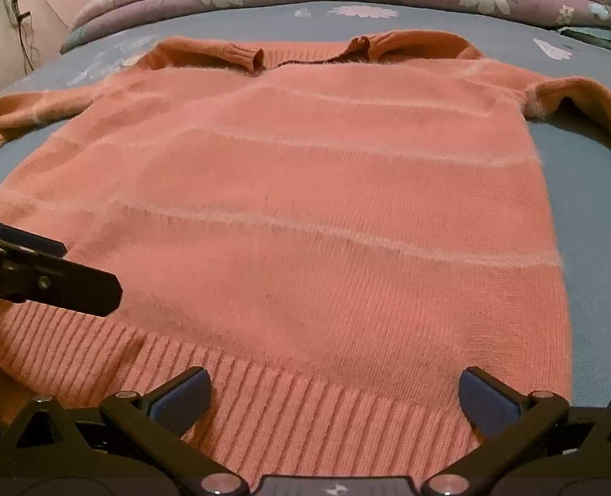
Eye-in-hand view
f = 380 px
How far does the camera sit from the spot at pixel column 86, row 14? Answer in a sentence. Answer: It's 105.9 cm away.
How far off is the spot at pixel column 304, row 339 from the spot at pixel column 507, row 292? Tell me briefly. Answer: About 9.3 cm.
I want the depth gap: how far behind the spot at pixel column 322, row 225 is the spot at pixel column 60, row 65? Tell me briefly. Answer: Something like 61.0 cm.
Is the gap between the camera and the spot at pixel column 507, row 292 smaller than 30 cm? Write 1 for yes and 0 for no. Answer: 1
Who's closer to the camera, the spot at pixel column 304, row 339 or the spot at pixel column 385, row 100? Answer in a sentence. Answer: The spot at pixel column 304, row 339 is nearer the lens.
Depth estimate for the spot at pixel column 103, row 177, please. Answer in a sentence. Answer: I'd estimate 27.0 cm.
